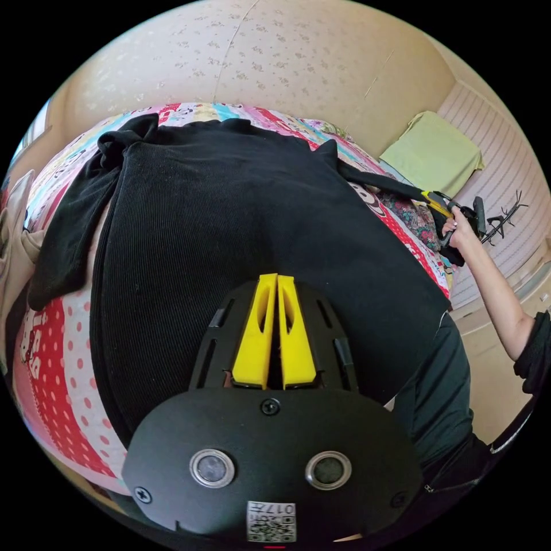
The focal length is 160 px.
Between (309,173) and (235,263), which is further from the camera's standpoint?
(309,173)

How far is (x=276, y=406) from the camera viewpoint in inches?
1.83

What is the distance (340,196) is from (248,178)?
0.612 feet

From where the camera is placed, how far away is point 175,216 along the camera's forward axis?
14.4 cm

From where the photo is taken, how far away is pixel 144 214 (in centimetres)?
12.9

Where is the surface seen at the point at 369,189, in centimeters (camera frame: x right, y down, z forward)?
(33.5, -32.8, 47.3)

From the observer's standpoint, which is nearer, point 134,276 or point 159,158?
point 134,276

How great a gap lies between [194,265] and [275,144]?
0.47 metres

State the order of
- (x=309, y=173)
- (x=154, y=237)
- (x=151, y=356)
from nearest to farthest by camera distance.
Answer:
(x=151, y=356)
(x=154, y=237)
(x=309, y=173)

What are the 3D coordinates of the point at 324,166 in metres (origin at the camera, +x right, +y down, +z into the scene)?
(0.125, -0.299, 0.353)

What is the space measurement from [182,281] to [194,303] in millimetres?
22

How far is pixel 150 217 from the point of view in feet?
0.43

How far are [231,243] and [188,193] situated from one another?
3.78 inches

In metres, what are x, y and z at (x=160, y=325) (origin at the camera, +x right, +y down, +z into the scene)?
(-0.085, 0.033, 0.099)

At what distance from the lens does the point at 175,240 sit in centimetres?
13.3

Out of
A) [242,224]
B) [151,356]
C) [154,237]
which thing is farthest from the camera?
[242,224]

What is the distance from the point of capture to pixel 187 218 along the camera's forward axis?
14.8 centimetres

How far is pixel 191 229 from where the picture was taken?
14.5cm

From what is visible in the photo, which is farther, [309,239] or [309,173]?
[309,173]

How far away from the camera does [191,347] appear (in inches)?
3.97

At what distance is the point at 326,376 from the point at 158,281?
0.13m

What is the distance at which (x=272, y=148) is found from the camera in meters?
0.36

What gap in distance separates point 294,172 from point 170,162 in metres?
0.24
